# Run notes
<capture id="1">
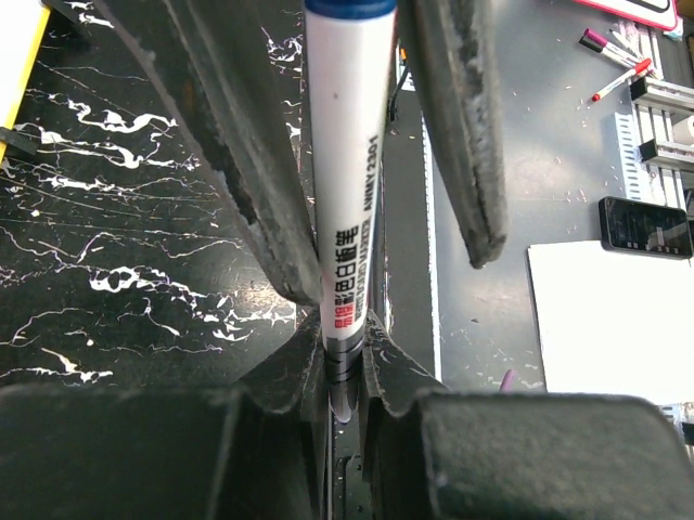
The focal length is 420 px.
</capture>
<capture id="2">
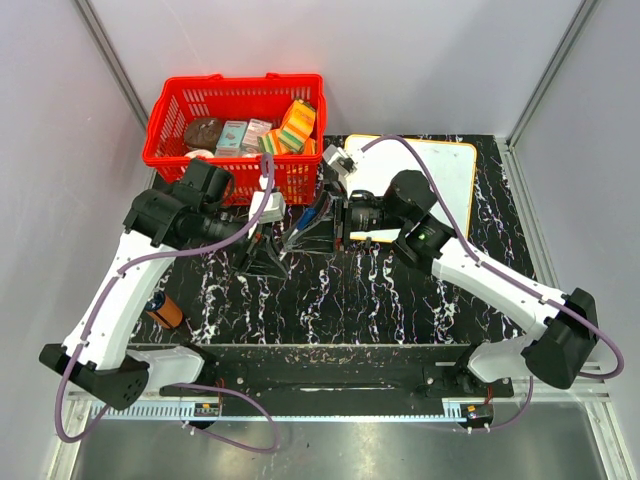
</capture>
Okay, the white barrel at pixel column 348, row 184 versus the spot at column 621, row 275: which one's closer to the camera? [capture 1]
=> white barrel at pixel column 348, row 184
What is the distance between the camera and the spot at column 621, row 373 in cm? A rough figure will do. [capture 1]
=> 57
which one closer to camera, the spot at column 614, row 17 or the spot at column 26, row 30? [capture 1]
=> spot at column 26, row 30
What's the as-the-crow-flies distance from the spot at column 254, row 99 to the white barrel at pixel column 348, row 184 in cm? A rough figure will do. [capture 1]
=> 2
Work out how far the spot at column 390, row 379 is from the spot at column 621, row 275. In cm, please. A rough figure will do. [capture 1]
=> 64
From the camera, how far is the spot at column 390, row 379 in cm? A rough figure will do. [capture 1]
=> 9
